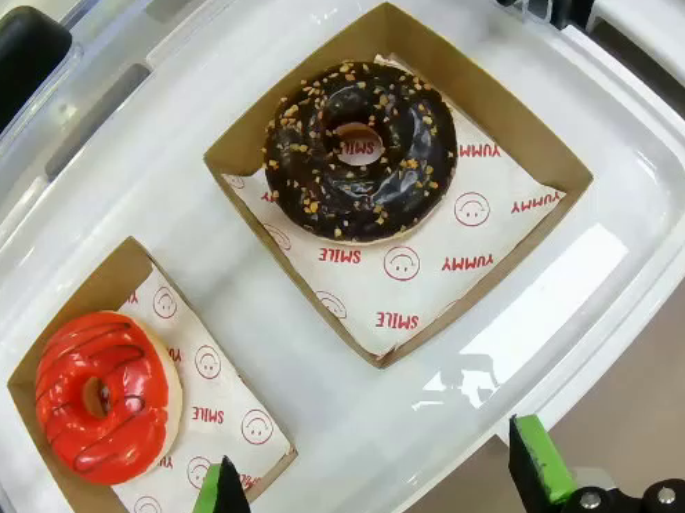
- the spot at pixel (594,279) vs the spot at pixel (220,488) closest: spot at pixel (220,488)
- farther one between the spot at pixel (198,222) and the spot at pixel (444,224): spot at pixel (198,222)
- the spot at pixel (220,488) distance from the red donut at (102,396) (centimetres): 17
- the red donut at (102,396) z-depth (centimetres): 24
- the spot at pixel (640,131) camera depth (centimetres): 22
